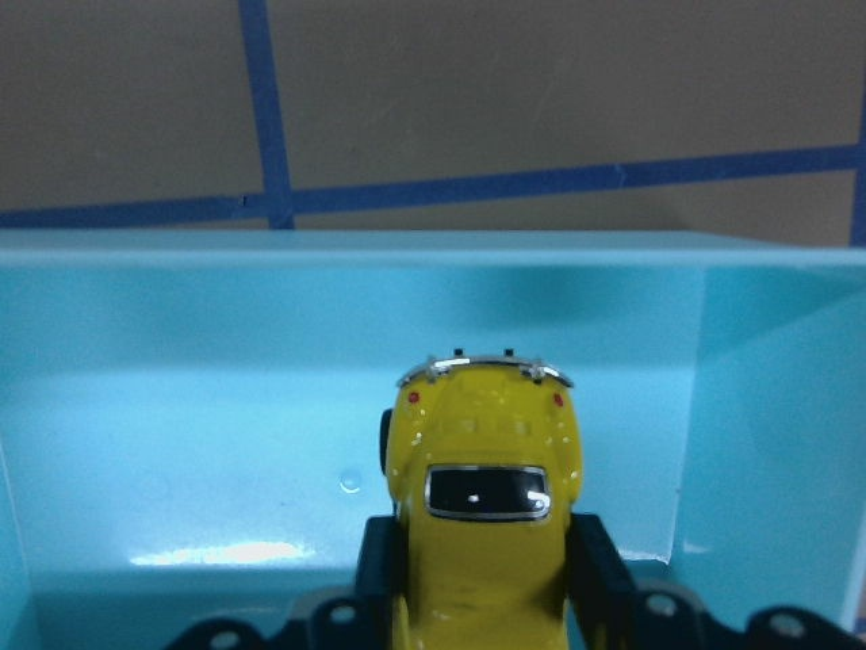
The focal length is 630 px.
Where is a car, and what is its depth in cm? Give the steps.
Pixel: (479, 434)
Opposite edges: (393, 499), (575, 499)
Apparent size = 575 - 393 = 182 px
Actual size: about 4.2 cm
Distance from the camera = focal length * actual size / apparent size = 630 * 4.2 / 182 = 14.5 cm
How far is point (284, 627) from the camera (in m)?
0.107
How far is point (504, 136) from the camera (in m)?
0.248
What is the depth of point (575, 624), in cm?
10.7
